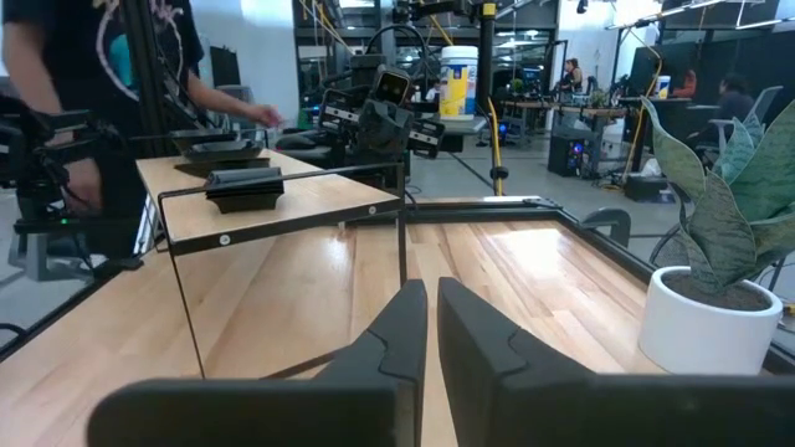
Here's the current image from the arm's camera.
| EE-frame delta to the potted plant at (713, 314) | right 25.4 cm, then down 12.9 cm, then forward 18.9 cm |
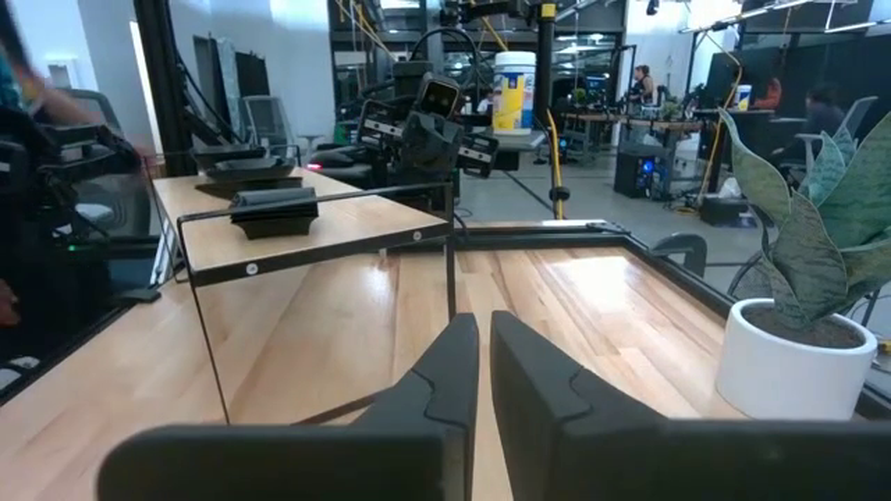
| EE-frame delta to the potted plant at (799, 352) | right 25.4 cm, then down 12.9 cm, then forward 18.9 cm |
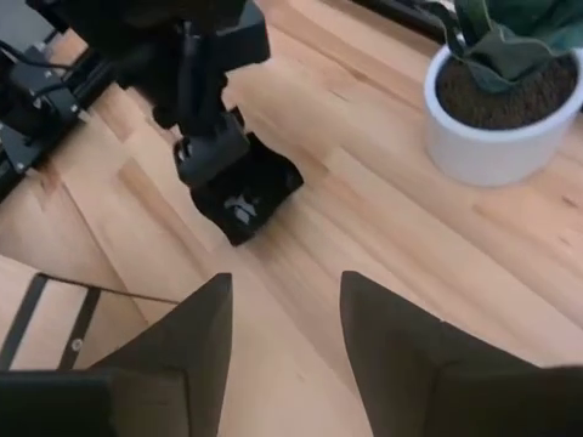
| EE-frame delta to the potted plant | right 13.8 cm, then up 5.9 cm, then forward 14.6 cm |
